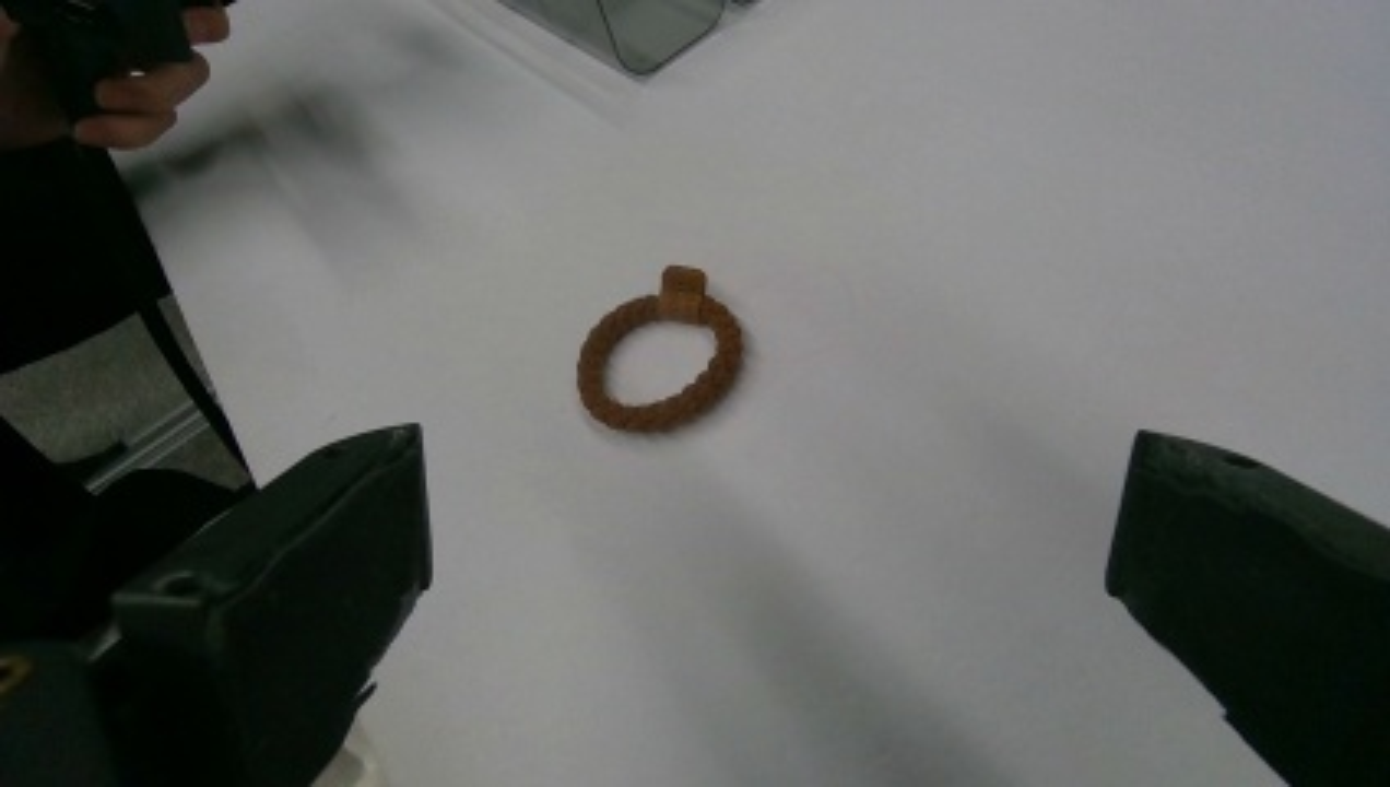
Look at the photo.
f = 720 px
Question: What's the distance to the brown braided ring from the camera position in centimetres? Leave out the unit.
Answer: 22.7

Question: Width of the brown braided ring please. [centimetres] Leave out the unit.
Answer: 5.3

